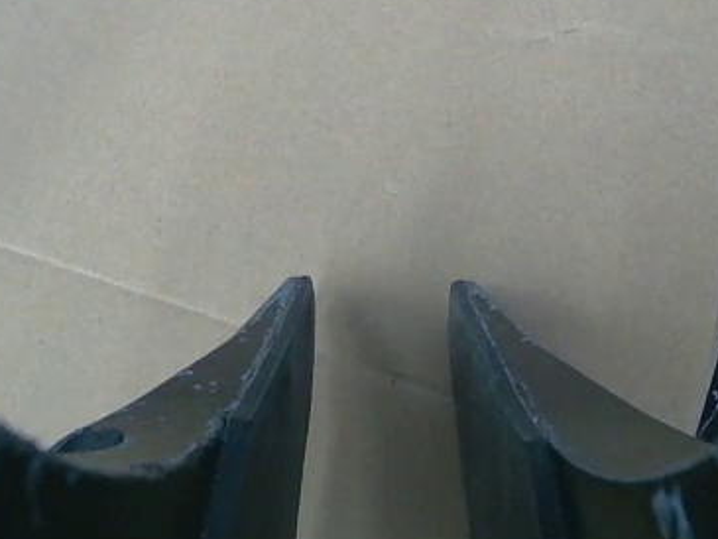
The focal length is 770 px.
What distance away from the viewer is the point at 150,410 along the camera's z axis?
89 millimetres

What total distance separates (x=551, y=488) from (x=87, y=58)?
179 mm

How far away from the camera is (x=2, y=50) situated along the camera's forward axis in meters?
0.211

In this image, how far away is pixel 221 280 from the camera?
16.7cm

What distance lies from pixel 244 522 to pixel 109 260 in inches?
4.36

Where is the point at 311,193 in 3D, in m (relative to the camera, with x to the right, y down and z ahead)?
(-0.010, -0.017, 0.169)

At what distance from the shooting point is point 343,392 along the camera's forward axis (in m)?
0.152

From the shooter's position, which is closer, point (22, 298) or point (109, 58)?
point (22, 298)

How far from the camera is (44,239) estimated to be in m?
0.183

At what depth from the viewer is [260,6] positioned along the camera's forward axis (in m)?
0.192

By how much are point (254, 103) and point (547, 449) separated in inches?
5.12

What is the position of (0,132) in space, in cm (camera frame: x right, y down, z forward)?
(-9.2, -3.5, 19.9)

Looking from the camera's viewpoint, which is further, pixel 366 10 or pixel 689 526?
pixel 366 10

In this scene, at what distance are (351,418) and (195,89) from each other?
9.0 cm

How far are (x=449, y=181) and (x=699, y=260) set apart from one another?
5.2cm

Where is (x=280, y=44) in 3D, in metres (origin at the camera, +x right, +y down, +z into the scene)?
(-0.019, -0.055, 0.186)

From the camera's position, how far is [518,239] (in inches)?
6.04

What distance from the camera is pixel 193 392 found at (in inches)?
3.68

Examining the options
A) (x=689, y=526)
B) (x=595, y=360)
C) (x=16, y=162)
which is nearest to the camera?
(x=689, y=526)

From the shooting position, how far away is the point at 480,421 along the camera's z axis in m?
0.103

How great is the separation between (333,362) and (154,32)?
103 millimetres

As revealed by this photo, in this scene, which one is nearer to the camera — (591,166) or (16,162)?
(591,166)

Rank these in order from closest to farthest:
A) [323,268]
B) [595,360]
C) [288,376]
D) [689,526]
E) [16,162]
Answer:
[689,526]
[288,376]
[595,360]
[323,268]
[16,162]
